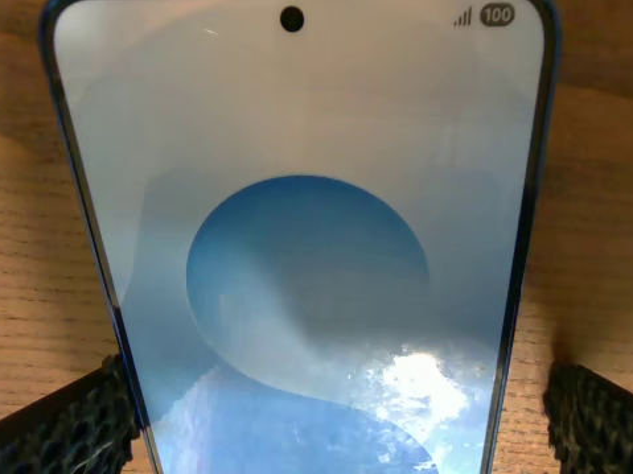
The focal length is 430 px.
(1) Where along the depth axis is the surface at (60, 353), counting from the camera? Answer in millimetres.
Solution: Roughly 98 mm.
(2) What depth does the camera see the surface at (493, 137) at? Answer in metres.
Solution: The camera is 0.065 m from the surface at (493, 137).
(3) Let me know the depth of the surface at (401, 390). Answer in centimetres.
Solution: Estimated at 8.6 cm.
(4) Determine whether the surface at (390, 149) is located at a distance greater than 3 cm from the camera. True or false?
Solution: true
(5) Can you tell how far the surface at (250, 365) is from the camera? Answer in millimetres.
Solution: It's roughly 86 mm from the lens.
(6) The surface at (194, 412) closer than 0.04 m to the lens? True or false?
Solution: false
